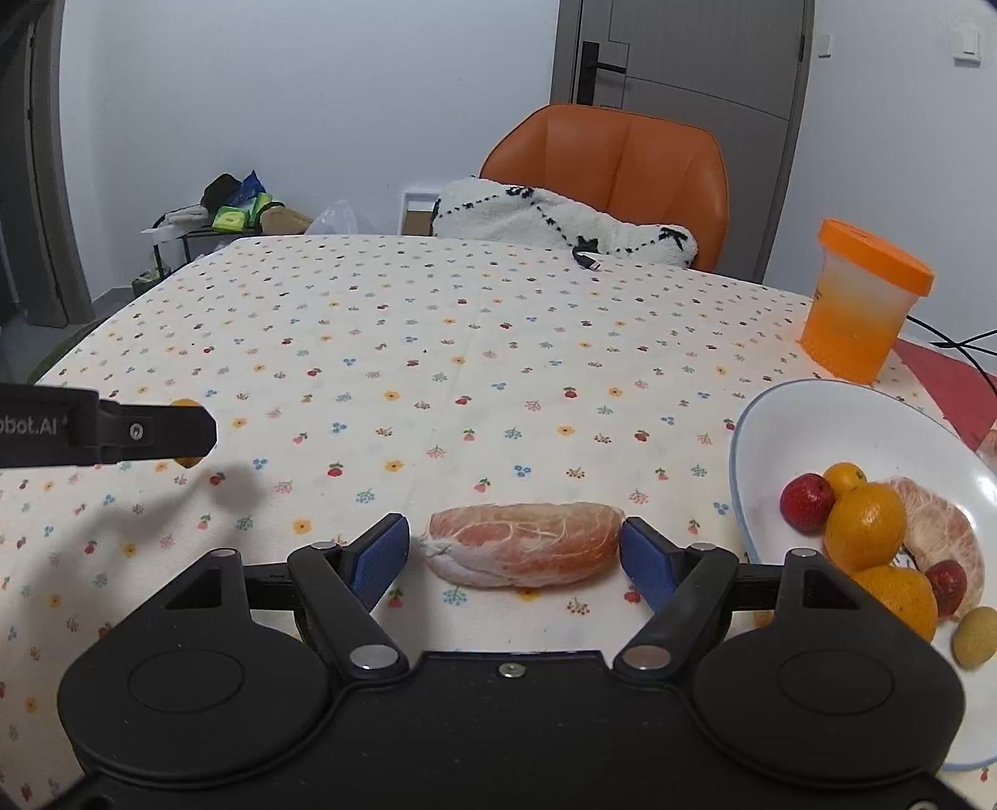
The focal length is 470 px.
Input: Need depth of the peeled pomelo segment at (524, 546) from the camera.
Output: 5.1 inches
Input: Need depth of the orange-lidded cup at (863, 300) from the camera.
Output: 10.2 inches
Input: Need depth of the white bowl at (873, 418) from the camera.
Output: 7.9 inches
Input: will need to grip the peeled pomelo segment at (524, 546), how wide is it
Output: 1.0 inches
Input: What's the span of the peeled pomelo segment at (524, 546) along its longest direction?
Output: 2.4 inches
